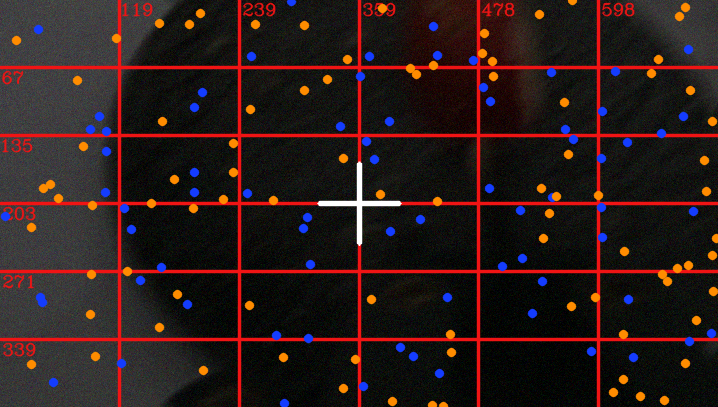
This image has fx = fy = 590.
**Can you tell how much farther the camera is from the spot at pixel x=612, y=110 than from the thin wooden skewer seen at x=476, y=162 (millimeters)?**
Approx. 121 mm.

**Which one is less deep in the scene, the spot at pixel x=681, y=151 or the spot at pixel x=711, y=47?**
The spot at pixel x=681, y=151.

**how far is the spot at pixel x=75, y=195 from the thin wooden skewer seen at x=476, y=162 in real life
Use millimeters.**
Approx. 151 mm.

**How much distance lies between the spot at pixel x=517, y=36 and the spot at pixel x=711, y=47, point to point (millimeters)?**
Approx. 232 mm.

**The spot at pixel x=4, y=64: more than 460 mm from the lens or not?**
No.

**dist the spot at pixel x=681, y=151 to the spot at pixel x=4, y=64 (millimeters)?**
Approx. 247 mm.

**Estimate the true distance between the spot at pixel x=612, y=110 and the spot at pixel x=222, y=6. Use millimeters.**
Approx. 151 mm.

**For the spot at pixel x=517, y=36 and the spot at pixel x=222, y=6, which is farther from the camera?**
The spot at pixel x=222, y=6.

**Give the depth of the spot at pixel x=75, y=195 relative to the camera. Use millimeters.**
Approx. 199 mm.

